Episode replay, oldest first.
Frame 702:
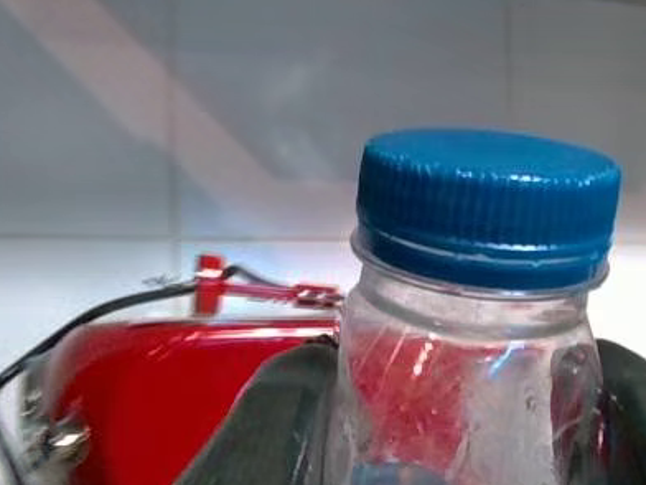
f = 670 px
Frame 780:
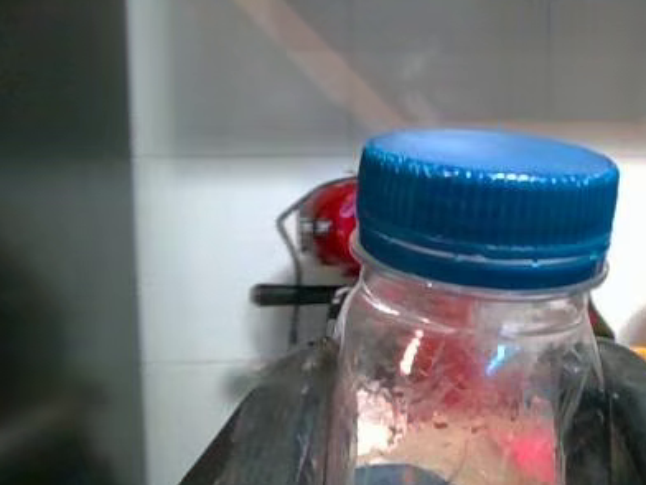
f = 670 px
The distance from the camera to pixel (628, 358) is 0.09 metres.
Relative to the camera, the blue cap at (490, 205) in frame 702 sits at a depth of 0.06 metres.
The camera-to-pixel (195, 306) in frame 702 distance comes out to 0.37 metres.
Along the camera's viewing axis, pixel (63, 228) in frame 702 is 0.48 metres out.
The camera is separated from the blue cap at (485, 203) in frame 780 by 0.07 metres.
